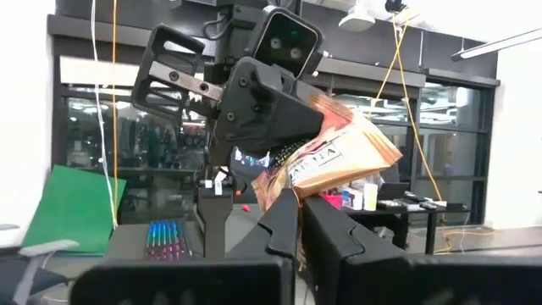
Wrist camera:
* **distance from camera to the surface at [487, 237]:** 4.0 m
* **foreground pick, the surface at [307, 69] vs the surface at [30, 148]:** the surface at [307, 69]
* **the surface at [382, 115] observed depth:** 4.1 m
